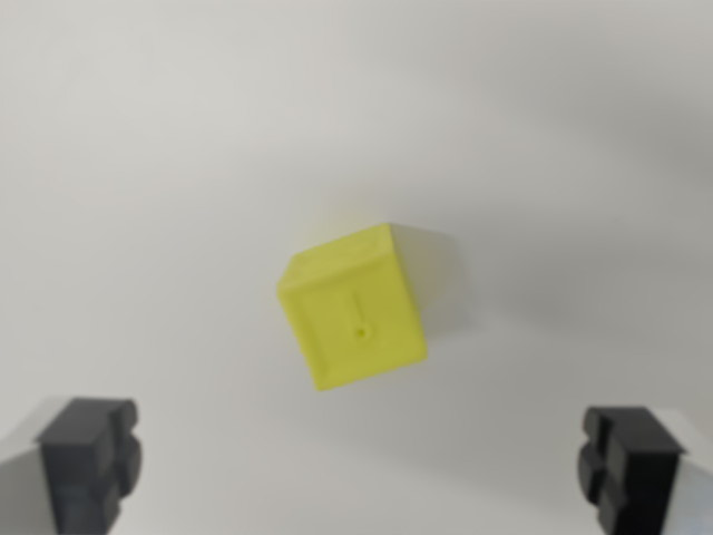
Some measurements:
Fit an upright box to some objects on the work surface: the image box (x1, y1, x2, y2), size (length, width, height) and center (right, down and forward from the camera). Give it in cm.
1. yellow cube: [277, 224, 427, 390]; [5.5, 5.3, 5.3]; [-0.1, 1.5, 26.8] cm

